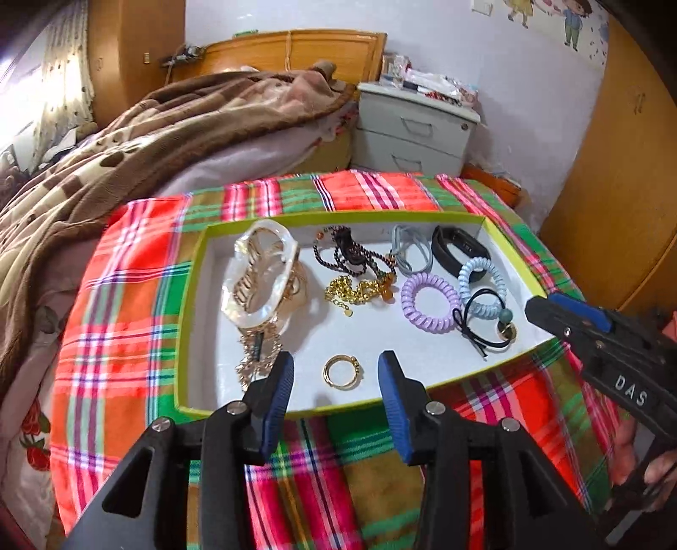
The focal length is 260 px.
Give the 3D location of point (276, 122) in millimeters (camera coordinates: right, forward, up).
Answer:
(-129, 481, 376)

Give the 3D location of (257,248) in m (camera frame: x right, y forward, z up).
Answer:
(-0.055, 0.178, 0.031)

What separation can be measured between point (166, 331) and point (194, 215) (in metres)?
0.136

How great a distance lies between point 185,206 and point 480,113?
4.180 ft

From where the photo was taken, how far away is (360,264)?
0.653 feet

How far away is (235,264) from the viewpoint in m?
0.163

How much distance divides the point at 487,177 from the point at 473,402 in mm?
1071

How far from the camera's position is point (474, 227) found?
246 mm

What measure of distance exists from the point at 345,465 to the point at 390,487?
0.099 feet

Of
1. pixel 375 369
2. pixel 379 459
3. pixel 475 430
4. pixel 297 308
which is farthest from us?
pixel 297 308

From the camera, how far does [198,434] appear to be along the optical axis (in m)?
0.068

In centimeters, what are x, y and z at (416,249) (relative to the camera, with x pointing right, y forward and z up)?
(7.8, 23.8, 4.0)

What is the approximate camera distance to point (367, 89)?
63.5 centimetres

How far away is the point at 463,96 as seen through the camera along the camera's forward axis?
70.2cm

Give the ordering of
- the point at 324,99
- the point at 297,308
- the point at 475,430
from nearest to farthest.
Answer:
the point at 475,430, the point at 297,308, the point at 324,99

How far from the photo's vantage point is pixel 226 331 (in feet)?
0.550

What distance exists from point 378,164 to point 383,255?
2.421 feet

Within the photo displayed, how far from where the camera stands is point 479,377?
6.45 inches

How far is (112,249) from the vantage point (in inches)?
8.13

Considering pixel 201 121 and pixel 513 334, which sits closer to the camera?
pixel 513 334

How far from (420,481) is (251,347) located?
131mm
